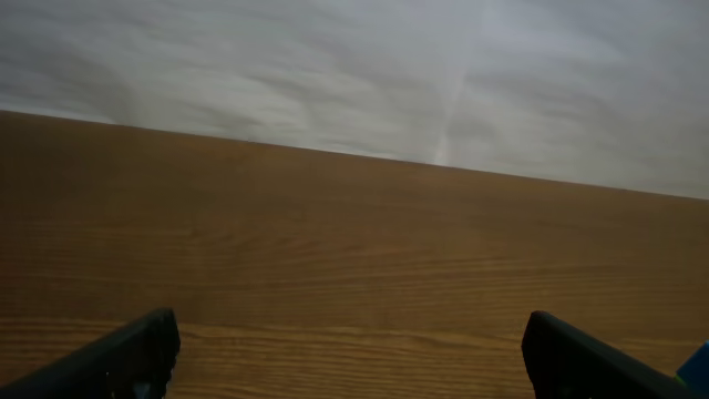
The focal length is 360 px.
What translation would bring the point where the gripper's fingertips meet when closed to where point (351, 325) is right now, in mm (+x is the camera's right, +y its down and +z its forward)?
(3, 75, 221)

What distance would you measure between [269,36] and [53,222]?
33.1 cm

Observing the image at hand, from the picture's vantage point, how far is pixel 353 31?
0.494 m

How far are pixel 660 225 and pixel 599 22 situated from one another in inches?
14.28

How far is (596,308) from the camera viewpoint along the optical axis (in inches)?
15.58

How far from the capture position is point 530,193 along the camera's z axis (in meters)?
0.635

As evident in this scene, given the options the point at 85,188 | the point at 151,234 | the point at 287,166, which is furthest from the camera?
the point at 287,166

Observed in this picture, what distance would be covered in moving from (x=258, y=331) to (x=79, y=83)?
44.7cm

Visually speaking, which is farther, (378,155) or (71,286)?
(378,155)

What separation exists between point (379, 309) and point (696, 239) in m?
0.606

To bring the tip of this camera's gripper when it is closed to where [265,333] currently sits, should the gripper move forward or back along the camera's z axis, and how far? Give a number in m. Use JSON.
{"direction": "forward", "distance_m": 0.199}

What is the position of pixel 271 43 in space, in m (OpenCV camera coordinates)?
(-0.103, -0.212, 0.485)

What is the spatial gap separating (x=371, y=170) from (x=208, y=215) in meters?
0.282

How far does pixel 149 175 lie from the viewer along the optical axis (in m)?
0.464

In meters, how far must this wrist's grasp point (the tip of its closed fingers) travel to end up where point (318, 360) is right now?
0.208

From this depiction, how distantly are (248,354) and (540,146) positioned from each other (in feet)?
2.038

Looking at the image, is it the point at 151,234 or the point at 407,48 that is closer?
the point at 151,234

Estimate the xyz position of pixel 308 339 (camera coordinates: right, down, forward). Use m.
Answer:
(-0.033, 0.116, 0.298)

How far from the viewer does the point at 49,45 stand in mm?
457

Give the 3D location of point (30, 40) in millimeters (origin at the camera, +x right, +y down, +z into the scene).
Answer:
(-405, -204, 454)

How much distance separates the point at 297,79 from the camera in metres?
0.531

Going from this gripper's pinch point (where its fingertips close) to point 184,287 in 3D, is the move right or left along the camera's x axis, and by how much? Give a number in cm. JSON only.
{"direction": "left", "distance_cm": 14.7}

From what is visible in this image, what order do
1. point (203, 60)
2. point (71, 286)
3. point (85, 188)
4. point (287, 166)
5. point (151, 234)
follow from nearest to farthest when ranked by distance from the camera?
point (71, 286)
point (151, 234)
point (85, 188)
point (203, 60)
point (287, 166)

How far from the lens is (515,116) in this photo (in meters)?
0.628

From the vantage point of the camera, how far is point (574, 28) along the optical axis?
0.521 meters

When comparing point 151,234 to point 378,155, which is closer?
point 151,234

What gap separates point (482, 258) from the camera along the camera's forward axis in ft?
1.441
